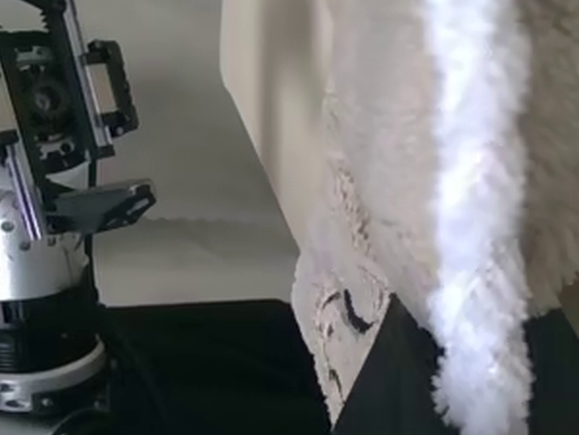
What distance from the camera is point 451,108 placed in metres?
0.086

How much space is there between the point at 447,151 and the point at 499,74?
1.1 centimetres

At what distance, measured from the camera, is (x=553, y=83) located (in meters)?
0.089

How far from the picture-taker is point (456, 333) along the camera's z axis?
8.2 centimetres

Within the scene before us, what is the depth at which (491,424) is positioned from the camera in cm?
7.7

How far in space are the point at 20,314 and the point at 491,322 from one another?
355 millimetres

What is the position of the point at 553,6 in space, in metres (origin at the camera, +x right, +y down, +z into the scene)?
(0.032, -0.026, 0.088)

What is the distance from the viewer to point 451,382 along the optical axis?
0.268ft

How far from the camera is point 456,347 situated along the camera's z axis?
0.082 m

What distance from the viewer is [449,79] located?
0.087m

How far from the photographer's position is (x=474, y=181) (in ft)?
0.275

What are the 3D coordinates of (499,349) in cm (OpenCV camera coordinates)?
(2.3, 1.4, 7.9)

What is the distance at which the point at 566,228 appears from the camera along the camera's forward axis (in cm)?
9.4

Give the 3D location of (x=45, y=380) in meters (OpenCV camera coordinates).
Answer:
(-0.122, 0.083, 0.403)
